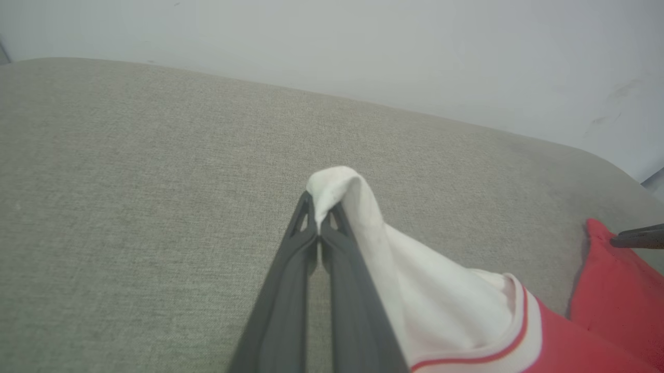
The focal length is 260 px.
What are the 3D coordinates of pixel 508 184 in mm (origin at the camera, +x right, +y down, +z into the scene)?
(213, 8, 299)

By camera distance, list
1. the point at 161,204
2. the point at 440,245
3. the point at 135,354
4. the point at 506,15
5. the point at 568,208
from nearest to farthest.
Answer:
the point at 135,354
the point at 161,204
the point at 440,245
the point at 568,208
the point at 506,15

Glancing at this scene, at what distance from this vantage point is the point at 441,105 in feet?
1.96

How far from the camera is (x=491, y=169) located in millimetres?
316

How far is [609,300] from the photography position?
8.20 inches

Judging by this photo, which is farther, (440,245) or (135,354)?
(440,245)

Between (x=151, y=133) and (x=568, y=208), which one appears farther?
(x=568, y=208)

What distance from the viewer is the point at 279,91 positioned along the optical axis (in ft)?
1.14

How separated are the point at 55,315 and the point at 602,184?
628mm

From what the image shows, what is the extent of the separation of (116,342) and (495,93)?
733mm

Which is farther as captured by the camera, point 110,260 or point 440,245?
point 440,245

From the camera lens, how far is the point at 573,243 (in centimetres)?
25.2

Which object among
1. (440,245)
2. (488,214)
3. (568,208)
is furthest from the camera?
(568,208)

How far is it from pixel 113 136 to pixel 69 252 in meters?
0.11

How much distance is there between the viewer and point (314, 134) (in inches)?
11.13

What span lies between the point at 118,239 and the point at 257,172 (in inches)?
4.13

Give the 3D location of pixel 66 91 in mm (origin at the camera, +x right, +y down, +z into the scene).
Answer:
(-276, -91, 253)

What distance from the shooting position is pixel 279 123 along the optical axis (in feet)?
0.94

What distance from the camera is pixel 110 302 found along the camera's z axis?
131 millimetres

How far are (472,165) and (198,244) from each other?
0.31 meters

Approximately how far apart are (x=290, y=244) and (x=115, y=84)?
1.101ft

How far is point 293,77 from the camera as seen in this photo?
20.77 inches

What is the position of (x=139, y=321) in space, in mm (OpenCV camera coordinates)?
(-100, 76, 129)
